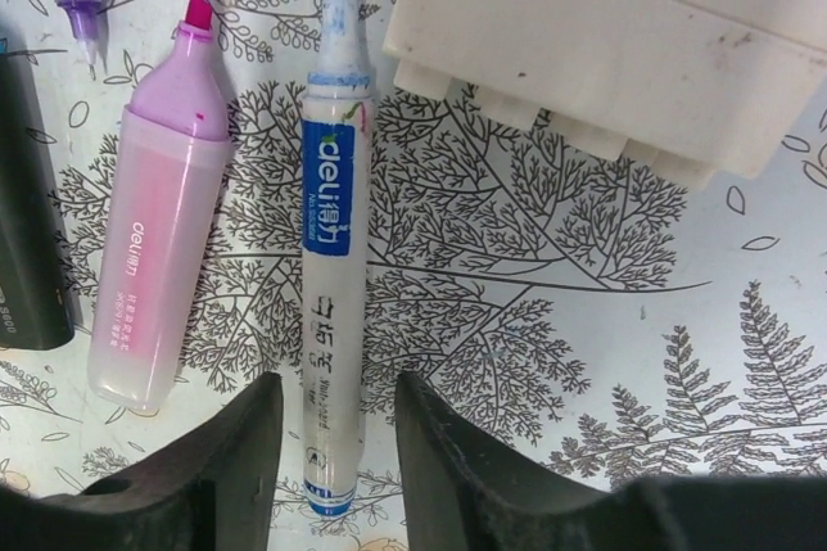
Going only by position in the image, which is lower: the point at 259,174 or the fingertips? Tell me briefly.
The fingertips are lower in the image.
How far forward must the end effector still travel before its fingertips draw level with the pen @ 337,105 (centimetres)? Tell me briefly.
Approx. 1.5 cm.
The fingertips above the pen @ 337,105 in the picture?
No.
